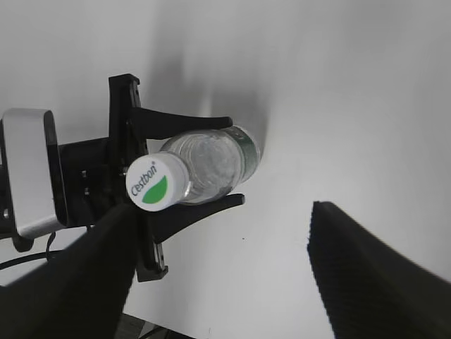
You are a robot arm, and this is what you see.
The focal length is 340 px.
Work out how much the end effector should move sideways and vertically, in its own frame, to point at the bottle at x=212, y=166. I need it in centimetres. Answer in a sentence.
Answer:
To line the gripper up with the bottle at x=212, y=166 in its own frame, it should move 0.6 cm to the left and 3.3 cm down.
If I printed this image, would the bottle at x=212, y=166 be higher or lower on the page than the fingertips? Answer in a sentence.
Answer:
The bottle at x=212, y=166 is higher in the image.
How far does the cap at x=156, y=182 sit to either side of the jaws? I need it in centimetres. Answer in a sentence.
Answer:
Taken left-right from the claw, the cap at x=156, y=182 is located 3.6 cm to the left.
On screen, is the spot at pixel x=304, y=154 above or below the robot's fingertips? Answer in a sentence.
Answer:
In the picture, the spot at pixel x=304, y=154 is above the robot's fingertips.
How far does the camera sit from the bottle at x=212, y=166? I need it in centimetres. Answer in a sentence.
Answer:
The distance between the lens and the bottle at x=212, y=166 is 24.3 cm.
